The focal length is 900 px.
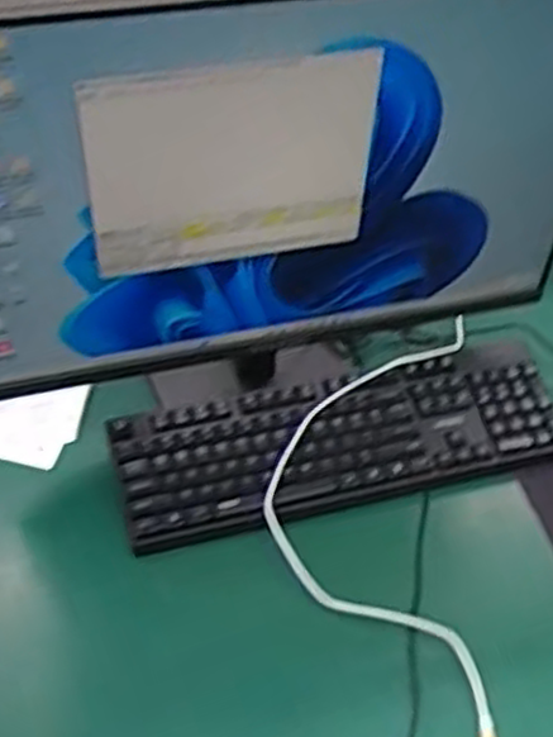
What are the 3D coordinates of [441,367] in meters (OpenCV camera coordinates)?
(0.169, 0.000, 0.930)

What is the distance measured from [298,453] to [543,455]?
0.806 feet

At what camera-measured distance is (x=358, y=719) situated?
71.1cm

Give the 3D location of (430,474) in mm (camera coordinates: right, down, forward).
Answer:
(148, 101, 858)

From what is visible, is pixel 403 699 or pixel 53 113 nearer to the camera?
pixel 53 113

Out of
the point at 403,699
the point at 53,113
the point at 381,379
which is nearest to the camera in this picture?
the point at 53,113

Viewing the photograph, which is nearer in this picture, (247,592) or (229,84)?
(229,84)

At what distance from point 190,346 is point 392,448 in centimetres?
21.9

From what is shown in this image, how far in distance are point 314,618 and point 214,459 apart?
17.7cm

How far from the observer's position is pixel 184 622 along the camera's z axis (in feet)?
2.51

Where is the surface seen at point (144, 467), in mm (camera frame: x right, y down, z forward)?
(-122, 93, 835)

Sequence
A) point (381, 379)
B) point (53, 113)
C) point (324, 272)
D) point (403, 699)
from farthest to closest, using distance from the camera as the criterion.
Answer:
point (381, 379) → point (324, 272) → point (403, 699) → point (53, 113)

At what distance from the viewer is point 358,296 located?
0.83 meters

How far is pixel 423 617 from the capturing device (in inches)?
30.56

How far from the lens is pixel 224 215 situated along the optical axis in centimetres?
72.4

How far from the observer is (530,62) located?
0.70m

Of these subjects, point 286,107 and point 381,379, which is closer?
point 286,107

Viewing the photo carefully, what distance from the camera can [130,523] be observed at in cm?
80.6

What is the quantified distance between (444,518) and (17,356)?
411 millimetres

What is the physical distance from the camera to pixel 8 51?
0.59 m

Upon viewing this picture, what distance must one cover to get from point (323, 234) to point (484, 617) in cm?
36.0

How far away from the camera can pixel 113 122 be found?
2.102 feet

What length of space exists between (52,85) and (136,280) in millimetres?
178
